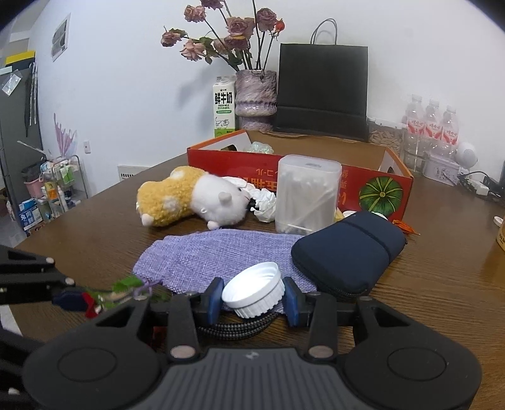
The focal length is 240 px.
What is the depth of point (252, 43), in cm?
56.6
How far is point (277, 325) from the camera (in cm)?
16.1
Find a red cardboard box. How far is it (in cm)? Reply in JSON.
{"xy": [376, 181], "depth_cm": 26.0}
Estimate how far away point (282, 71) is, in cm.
55.0
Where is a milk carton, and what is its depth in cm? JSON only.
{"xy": [225, 84], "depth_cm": 64.9}
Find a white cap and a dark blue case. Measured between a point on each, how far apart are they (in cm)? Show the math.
White cap: at (256, 289), depth: about 12.1 cm
Dark blue case: at (346, 256), depth: about 17.3 cm
Gap in the image plane: about 7.2 cm
Depth gap = 17.3 - 12.1 = 5.2 cm
Distance = sqrt(gap in the image plane^2 + depth gap^2) = sqrt(7.2^2 + 5.2^2) = 8.9 cm
